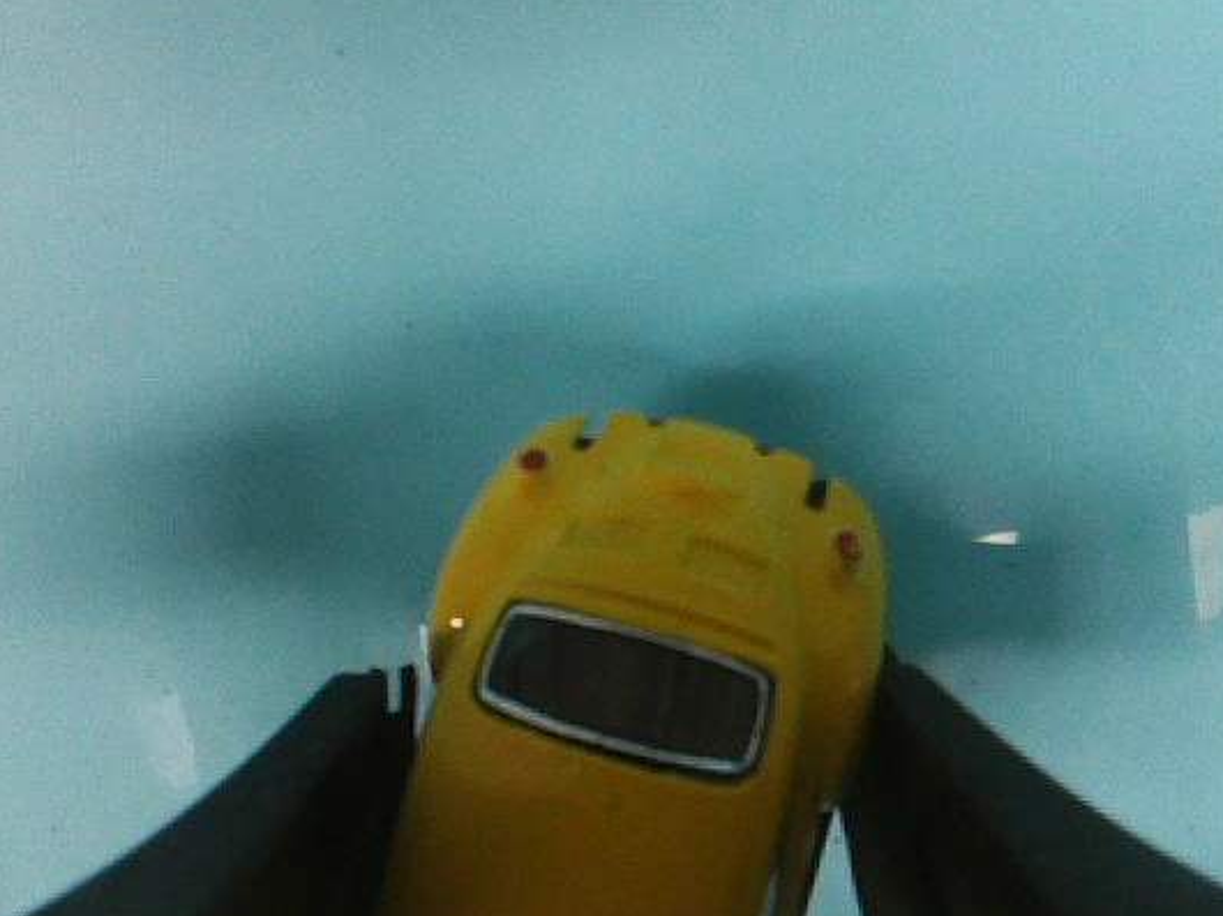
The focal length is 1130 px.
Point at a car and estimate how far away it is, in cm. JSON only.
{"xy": [654, 633], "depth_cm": 9.9}
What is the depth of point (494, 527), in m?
0.11
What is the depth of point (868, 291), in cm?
15.0
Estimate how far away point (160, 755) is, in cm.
16.4
